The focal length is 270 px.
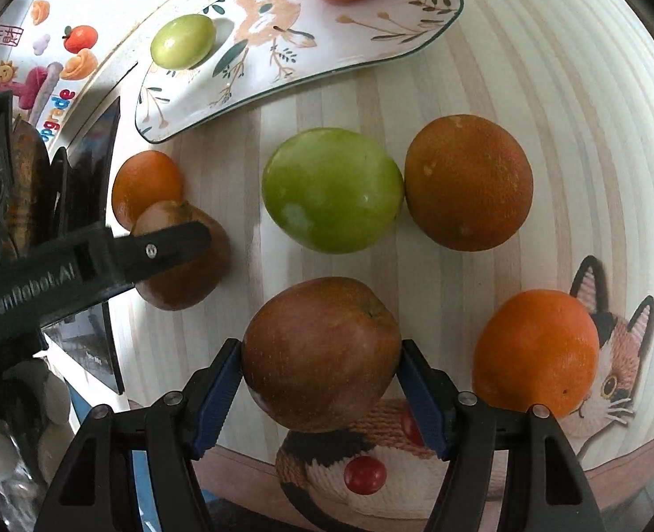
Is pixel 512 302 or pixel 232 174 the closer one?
pixel 512 302

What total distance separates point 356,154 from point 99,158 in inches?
14.40

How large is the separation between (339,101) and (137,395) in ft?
1.127

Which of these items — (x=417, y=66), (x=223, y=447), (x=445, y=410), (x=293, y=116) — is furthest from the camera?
(x=223, y=447)

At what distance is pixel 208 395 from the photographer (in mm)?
70

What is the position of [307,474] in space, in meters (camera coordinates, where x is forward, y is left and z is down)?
(0.154, 0.013, 0.150)

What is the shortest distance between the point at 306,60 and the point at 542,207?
16.1 cm

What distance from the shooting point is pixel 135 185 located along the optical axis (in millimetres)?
146

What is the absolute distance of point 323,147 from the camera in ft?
0.301

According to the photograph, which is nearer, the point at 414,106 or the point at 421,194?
the point at 421,194

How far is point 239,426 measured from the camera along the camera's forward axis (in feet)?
0.569

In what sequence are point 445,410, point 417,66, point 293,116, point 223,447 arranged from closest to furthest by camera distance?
point 445,410
point 417,66
point 293,116
point 223,447

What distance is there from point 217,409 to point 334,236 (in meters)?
0.073

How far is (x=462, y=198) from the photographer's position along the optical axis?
3.05 inches

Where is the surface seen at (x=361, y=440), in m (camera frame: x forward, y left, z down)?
(0.140, -0.021, 0.105)

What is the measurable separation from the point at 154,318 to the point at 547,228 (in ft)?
0.949

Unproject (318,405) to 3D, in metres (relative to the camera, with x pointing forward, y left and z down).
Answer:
(0.087, 0.003, 0.049)

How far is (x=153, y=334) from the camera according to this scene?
20.6 centimetres

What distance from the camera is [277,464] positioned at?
0.163 metres

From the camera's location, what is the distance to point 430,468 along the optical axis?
0.408 feet

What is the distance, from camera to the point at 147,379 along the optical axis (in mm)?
217

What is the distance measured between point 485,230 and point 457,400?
5.5cm

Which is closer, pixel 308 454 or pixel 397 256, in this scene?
pixel 397 256
